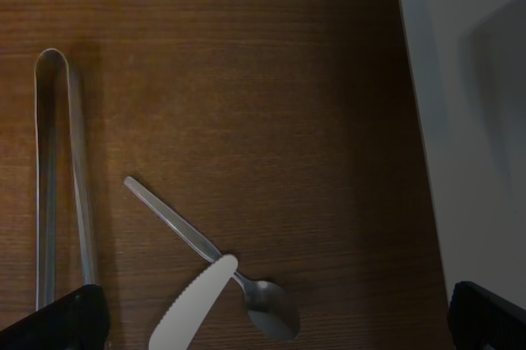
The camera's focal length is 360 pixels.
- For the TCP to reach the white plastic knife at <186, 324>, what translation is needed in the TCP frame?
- 5.7 centimeters to the left, 10.5 centimeters down and 8.5 centimeters forward in the gripper frame.
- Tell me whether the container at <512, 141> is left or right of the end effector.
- For the container at <512, 141>, it's right.
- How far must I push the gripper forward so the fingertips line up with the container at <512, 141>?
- Estimated 14.9 centimeters.
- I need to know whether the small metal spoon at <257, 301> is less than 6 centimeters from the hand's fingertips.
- No.
